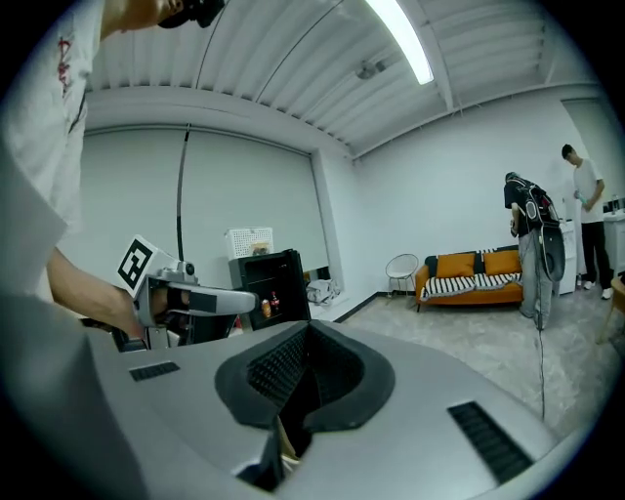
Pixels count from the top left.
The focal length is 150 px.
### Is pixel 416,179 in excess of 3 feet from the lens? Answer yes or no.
Yes.

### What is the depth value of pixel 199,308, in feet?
0.5

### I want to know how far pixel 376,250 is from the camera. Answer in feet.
8.7

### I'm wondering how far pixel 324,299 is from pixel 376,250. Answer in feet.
5.1

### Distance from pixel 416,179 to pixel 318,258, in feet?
6.8

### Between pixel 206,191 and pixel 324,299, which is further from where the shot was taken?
pixel 324,299

